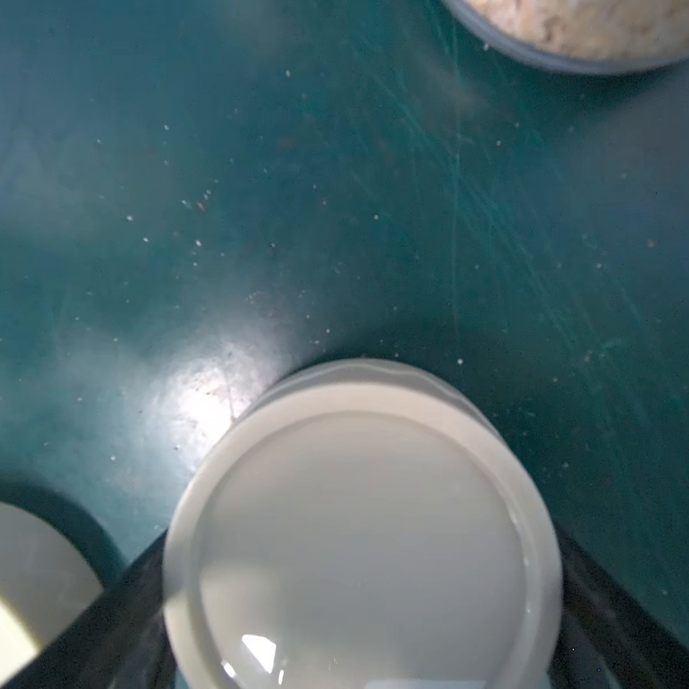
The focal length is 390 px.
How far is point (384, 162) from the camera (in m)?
0.090
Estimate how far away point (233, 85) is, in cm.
9.2
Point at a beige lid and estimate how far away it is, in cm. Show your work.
Position in the image: (363, 531)
Edges: (172, 523), (552, 523)
Size in pixels = 552 - 172 = 380 px
Real size ≈ 7.1 cm
Distance from the camera = focal length × real size / size in pixels = 390 × 7.1 / 380 = 7.3 cm
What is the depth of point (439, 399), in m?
0.071
